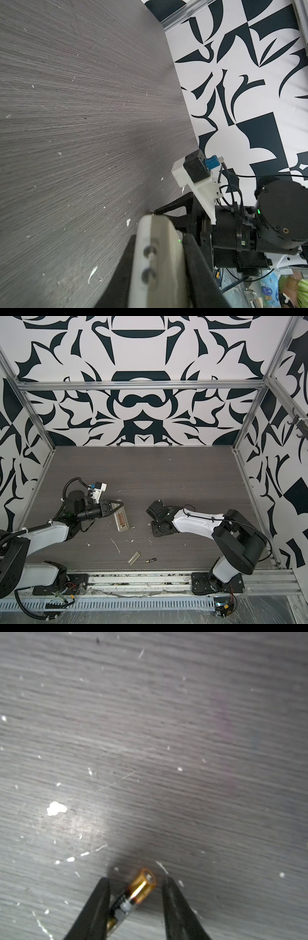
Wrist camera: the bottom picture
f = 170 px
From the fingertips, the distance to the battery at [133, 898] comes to 0.6 centimeters.
